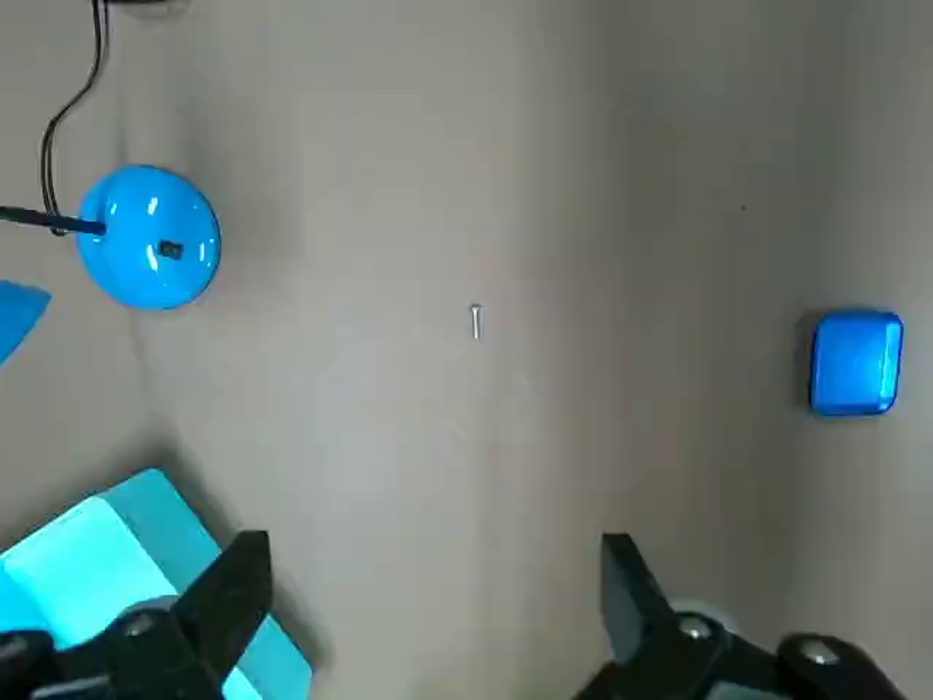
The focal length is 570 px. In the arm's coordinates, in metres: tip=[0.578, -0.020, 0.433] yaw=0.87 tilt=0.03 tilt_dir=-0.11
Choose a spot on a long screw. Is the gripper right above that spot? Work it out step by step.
Long screw: at (475, 320)
Spot straight below the gripper: (461, 344)
Offset right in the image ≈ 0.014 m
Offset up in the image ≈ 0.025 m
Image right, in the arm's axes = (cos(yaw), sin(yaw)) = (cos(0.87), sin(0.87)) = (0.645, 0.764)
Image up, in the arm's axes = (-sin(yaw), cos(yaw)) = (-0.764, 0.645)
Move = offset right * image right + offset up * image up = 0.014 * (0.645, 0.764) + 0.025 * (-0.764, 0.645) = (-0.010, 0.027) m
New position = tip + move = (0.578, -0.020) + (-0.010, 0.027) = (0.568, 0.007) m
Length of the move = sqrt((-0.010)^2 + 0.027^2) = 0.029 m
Lined up (within 0.02 m)? 0.029 >= 0.02, so no
